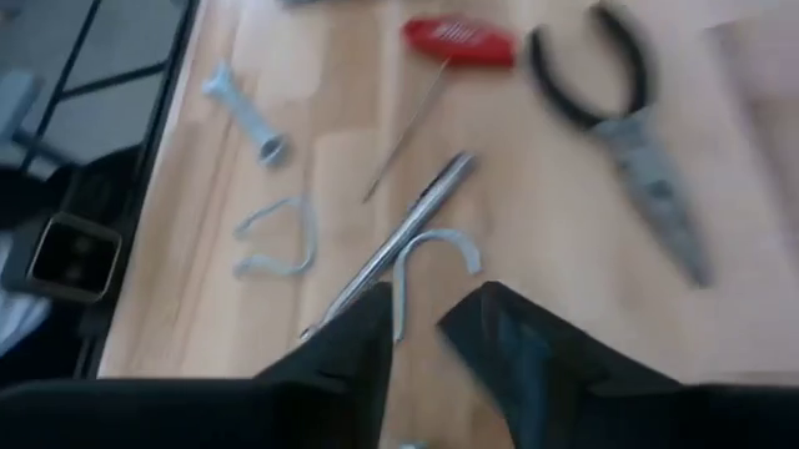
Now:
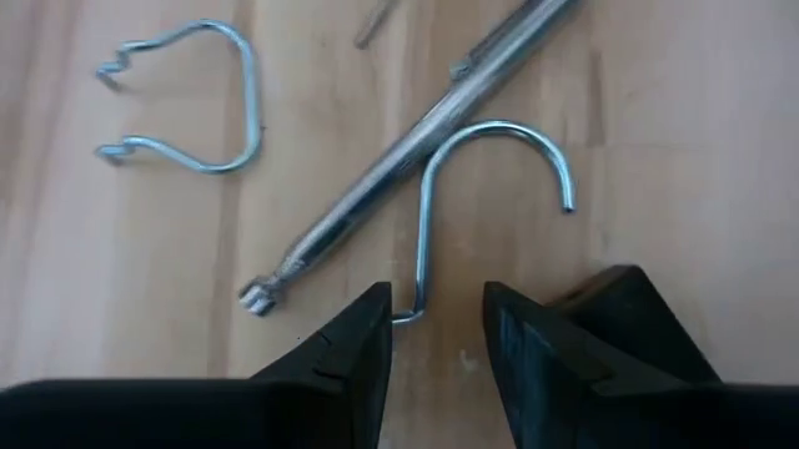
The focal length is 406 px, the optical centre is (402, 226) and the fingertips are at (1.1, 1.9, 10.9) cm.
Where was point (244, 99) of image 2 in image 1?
[305, 234]
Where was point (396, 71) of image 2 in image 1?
[383, 210]
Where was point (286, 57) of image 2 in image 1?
[327, 211]
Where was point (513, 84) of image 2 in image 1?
[443, 209]
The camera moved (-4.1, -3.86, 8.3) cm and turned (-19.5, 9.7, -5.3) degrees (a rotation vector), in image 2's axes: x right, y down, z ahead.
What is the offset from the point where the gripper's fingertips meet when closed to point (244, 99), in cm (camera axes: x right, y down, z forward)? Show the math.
Match in image 1: (305, 234)
Lens distortion: small, but the point shifts too little to triangulate reliably
Depth ≈ 12.6 cm
Right of the camera = (x − centre x) × depth / focal length = (244 − 402) × 12.6 / 406 = -4.9 cm
Down from the camera = (y − centre y) × depth / focal length = (99 − 226) × 12.6 / 406 = -3.9 cm
From the fingertips = (right, down, depth) − fingertips = (-4.9, -3.9, 12.6) − (1.1, 1.9, 10.9) = (-6.0, -5.8, 1.7) cm
Would the fingertips close on that exact spot? no
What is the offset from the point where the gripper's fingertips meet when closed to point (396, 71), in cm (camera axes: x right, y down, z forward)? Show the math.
Match in image 1: (383, 210)
Lens distortion: small
With the camera's turn undone = (383, 210) rotated by (19.5, -9.7, 5.3) degrees = (317, 56)
Shift in x = 317 − 396 = -79 px
Pixels from centre = 317 − 402 = -85 px
Depth = (focal length × move right − pixels from centre × move ahead) / shift = (406 × (-4.1) − (-85) × 8.3) / (-79) = (-1664.6 − (-705.5)) / (-79) = -959.1 / (-79) = 12.1 cm
Right of the camera = (x − centre x) × depth / focal length = (396 − 402) × 12.1 / 406 = -0.2 cm
Down from the camera = (y − centre y) × depth / focal length = (71 − 226) × 12.1 / 406 = -4.6 cm
From the fingertips = (right, down, depth) − fingertips = (-0.2, -4.6, 12.1) − (1.1, 1.9, 10.9) = (-1.3, -6.5, 1.2) cm
Would the fingertips close on that exact spot? no
